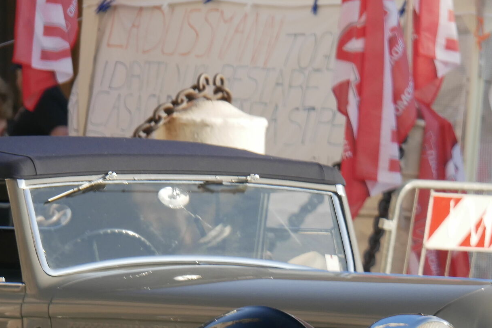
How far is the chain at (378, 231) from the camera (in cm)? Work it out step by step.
Endpoints: (389, 190), (365, 272)
Actual size ≈ 34.1 cm
Size in the image = √((389 − 365)² + (272 − 190)²) = 85 px
Focal length ≈ 7590 px
Depth = focal length × actual size / size in the image = 7590 × 34.1 / 85 = 3044.9 cm
